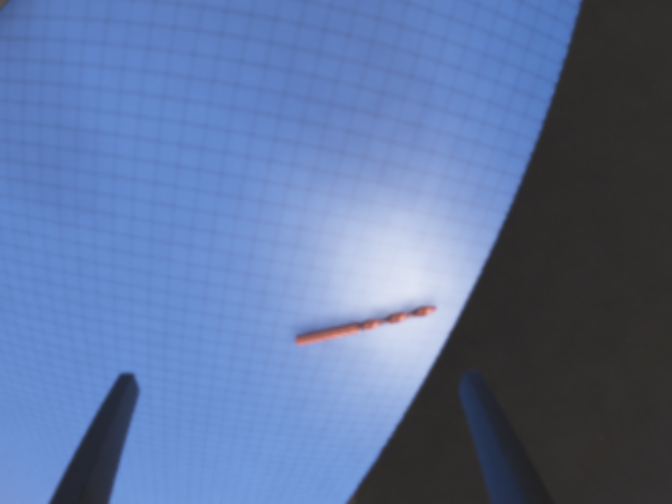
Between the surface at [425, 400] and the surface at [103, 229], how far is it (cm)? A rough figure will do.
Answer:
Roughly 65 centimeters
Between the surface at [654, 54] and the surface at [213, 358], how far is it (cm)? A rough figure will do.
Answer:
Roughly 47 centimeters
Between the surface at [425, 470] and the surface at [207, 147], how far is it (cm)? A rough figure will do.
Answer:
Roughly 66 centimeters
